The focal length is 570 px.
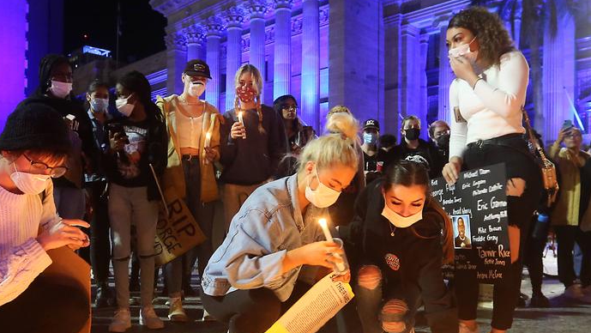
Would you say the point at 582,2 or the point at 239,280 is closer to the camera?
the point at 239,280

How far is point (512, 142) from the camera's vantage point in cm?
357

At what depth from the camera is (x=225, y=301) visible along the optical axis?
3.26 metres

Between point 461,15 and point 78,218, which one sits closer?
point 461,15

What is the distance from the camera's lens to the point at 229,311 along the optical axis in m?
3.25

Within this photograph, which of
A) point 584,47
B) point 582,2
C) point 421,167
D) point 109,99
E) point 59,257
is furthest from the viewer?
point 584,47

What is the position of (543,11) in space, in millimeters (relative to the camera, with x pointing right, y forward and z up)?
(9978, 23446, 6211)

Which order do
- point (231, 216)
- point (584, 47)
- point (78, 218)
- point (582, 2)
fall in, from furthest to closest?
point (584, 47) → point (582, 2) → point (231, 216) → point (78, 218)

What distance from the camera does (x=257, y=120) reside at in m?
5.49

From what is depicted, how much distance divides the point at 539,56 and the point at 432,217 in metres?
24.6

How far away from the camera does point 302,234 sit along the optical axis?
3.28m

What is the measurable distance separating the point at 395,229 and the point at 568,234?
13.4 ft

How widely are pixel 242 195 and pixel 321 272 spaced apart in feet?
7.08

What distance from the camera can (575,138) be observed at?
672 cm

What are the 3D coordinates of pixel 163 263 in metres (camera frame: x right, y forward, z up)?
(-1.12, 4.84, -0.83)

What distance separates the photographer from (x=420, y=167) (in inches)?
129

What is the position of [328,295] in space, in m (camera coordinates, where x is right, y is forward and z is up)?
(0.17, 2.94, -0.67)

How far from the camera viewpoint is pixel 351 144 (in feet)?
10.4

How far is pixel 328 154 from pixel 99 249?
365 centimetres

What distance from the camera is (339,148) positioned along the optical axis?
10.0 ft

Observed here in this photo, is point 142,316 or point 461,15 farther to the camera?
point 142,316

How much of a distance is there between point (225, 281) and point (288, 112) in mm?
3666

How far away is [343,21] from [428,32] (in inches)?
197
